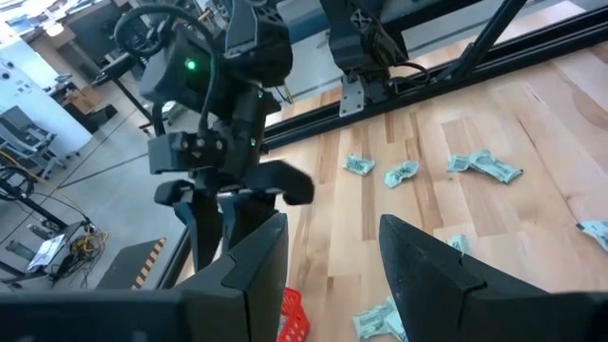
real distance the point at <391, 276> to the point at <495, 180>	33.8 centimeters
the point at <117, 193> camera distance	314.5 centimeters
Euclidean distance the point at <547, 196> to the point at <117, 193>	358.5 centimeters
